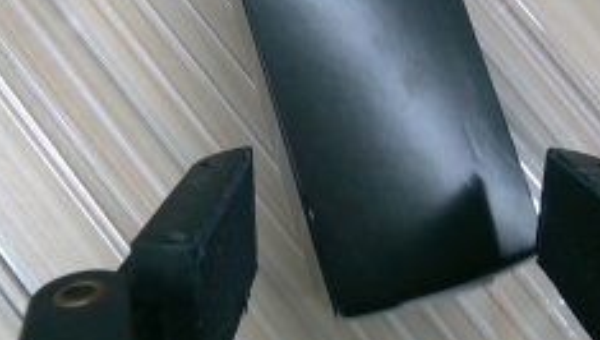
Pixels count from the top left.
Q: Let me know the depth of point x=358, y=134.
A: about 10.6 cm
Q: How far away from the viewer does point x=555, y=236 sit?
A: about 9.2 cm
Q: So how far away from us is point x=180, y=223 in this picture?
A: about 7.5 cm
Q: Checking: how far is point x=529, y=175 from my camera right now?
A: about 17.6 cm
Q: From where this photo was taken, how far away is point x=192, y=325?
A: about 7.2 cm
